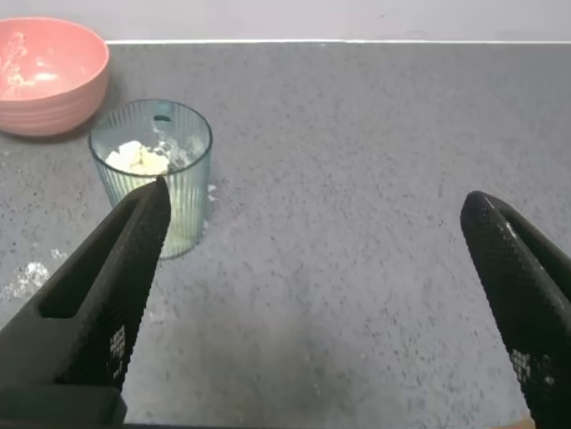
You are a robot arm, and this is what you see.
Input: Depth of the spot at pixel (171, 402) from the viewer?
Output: 275 millimeters
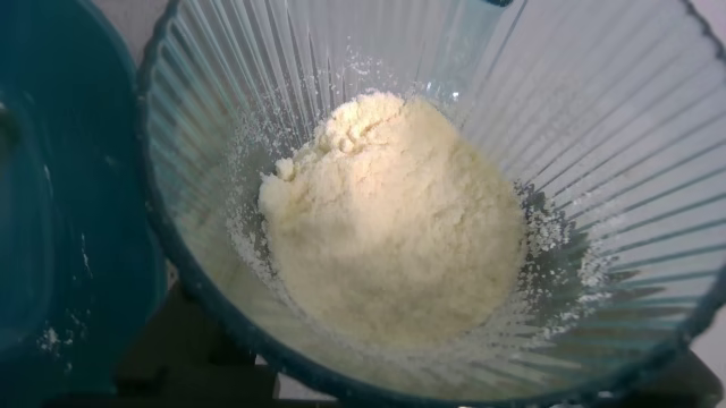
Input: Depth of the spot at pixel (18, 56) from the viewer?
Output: 167 millimeters
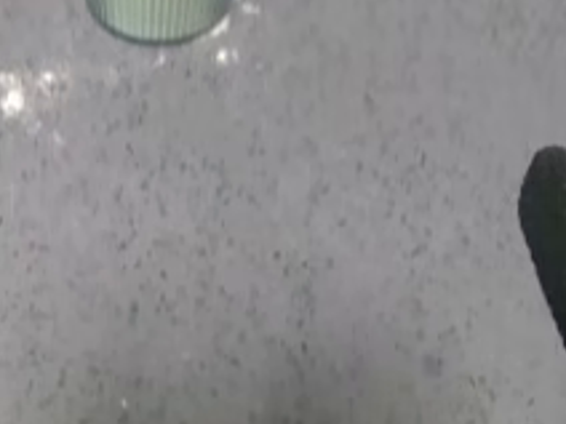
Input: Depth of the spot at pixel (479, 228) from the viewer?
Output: 370 millimeters
